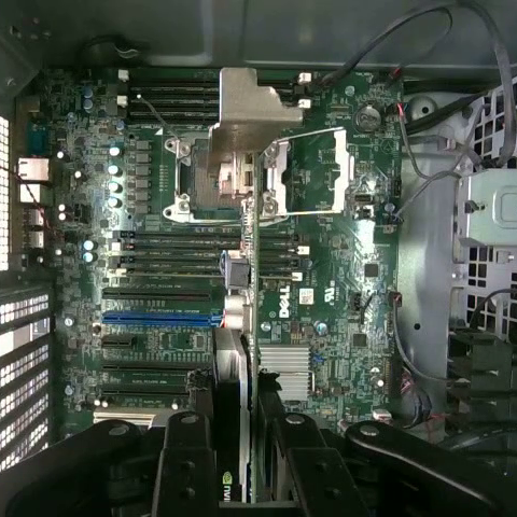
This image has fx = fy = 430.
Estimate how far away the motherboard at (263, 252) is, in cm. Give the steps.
Physical span ≈ 29.6 cm
Edge pixels: (37, 252), (395, 252)
Apparent span = 395 − 37 = 358 px
Depth = focal length × physical span / apparent span = 430 × 29.6 / 358 = 35.6 cm
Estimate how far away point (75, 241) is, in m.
0.354
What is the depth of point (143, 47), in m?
0.325
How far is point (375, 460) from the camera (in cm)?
9.6
